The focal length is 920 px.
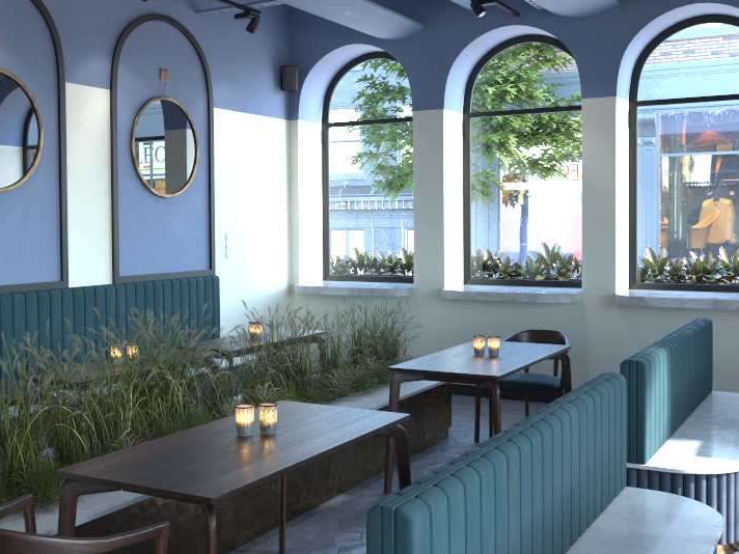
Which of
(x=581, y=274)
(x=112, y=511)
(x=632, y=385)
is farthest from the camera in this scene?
(x=581, y=274)

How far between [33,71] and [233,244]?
270 cm

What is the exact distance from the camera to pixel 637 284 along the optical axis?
8.35 meters

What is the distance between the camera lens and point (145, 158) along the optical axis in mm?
7500

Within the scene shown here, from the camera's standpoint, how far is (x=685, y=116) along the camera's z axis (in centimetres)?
809

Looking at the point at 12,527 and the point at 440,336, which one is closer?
the point at 12,527

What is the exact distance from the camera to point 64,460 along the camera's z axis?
4.04 m

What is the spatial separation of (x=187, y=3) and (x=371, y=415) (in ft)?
16.7

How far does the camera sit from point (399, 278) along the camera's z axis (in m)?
9.46

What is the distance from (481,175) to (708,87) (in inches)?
86.2

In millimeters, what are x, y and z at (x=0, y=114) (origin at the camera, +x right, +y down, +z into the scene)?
(-2530, -1113, 6196)

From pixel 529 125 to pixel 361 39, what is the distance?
6.04 ft

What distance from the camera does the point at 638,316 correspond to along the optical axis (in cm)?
789

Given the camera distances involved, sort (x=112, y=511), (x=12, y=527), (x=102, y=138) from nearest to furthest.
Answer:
(x=12, y=527) < (x=112, y=511) < (x=102, y=138)

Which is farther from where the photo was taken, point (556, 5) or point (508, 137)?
point (508, 137)

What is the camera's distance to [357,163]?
9.64 m

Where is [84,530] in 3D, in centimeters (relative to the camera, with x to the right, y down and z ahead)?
(-113, 101, 366)

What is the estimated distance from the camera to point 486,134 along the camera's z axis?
8.96m

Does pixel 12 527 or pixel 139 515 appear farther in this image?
pixel 139 515

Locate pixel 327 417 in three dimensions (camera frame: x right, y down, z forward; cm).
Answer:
(-19, 62, 410)

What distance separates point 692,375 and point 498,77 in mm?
4146

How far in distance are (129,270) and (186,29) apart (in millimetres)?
2189

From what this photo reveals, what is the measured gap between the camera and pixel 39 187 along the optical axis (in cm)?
654
